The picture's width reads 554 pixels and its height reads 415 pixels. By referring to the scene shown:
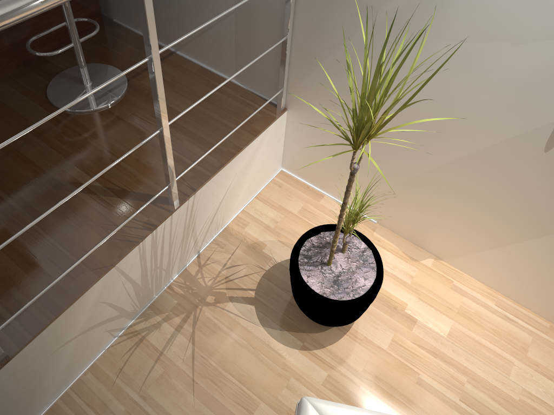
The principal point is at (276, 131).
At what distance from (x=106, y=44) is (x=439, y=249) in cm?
209

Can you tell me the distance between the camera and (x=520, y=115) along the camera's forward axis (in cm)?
167

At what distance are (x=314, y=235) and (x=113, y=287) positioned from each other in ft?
2.67

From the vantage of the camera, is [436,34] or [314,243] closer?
[436,34]

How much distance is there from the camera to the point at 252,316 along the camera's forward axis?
2.06m

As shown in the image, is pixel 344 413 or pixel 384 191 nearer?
pixel 344 413

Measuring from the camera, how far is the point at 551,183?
175 centimetres

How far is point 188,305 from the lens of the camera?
6.84 ft

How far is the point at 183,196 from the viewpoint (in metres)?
1.95

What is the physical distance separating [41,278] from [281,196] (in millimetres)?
1241

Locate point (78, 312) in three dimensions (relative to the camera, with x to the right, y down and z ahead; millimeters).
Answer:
(-696, 633, 1658)

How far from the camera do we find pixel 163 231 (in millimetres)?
1903

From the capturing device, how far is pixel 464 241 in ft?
7.12

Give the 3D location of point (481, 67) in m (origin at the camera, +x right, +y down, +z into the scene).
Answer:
(0.72, -0.23, 1.66)

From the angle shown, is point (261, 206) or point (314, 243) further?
point (261, 206)

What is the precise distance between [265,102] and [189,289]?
3.02 feet

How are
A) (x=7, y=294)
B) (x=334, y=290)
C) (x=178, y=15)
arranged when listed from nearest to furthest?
1. (x=7, y=294)
2. (x=334, y=290)
3. (x=178, y=15)

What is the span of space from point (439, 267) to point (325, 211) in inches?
24.3

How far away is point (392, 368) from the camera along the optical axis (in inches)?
76.5

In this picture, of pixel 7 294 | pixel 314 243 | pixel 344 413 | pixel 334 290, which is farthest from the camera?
pixel 314 243

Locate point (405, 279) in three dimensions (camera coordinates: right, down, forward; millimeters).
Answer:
(607, 700, 2240)

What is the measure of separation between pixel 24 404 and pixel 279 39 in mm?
1707

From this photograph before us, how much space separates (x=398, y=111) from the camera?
1283mm
